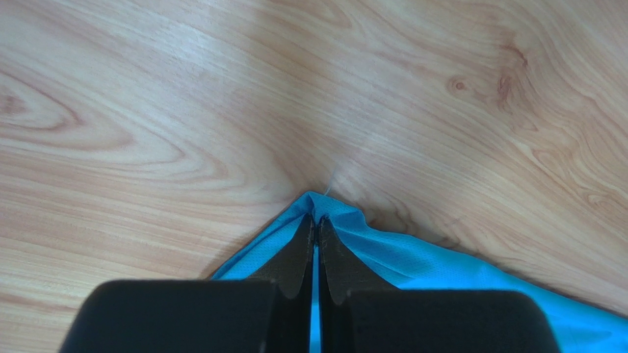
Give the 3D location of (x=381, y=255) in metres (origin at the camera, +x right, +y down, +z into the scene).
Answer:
(0.033, 0.039, 0.165)

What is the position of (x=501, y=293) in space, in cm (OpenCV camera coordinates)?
(1.9, 1.2, 3.3)

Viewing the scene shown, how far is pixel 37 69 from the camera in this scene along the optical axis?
0.100 m

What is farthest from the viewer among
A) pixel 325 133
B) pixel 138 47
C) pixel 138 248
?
pixel 138 248

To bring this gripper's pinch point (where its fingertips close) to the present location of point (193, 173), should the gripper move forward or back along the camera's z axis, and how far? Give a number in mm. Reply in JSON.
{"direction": "back", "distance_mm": 19}

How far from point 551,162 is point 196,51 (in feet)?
0.526

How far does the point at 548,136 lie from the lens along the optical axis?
140mm

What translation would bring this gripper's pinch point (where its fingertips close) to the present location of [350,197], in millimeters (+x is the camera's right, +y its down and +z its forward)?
(15, -11, -1)

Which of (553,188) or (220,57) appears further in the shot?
(553,188)

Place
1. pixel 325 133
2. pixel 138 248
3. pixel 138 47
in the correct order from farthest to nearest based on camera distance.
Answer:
1. pixel 138 248
2. pixel 325 133
3. pixel 138 47

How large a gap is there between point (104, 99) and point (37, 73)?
0.064 ft

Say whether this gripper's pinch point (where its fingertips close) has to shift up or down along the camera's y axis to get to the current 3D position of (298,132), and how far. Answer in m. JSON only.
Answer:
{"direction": "up", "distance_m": 0.037}

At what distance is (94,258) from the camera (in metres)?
0.153

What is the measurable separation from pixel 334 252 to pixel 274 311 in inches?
2.48

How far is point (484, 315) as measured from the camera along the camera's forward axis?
0.031m

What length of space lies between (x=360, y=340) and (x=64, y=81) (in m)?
0.123

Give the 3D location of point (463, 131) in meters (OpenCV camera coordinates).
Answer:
(0.061, -0.020, 0.133)

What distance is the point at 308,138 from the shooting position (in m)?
0.127

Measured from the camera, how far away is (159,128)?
0.117 m

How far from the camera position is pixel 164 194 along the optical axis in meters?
0.135

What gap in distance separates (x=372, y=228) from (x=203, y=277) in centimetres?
9.4

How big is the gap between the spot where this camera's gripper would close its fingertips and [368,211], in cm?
2.6

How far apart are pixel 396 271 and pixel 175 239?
11.4 centimetres

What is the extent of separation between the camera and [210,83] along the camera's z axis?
0.109 meters

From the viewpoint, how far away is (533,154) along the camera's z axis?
5.72 inches

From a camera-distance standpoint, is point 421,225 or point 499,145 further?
point 421,225

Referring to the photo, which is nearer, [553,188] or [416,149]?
[416,149]
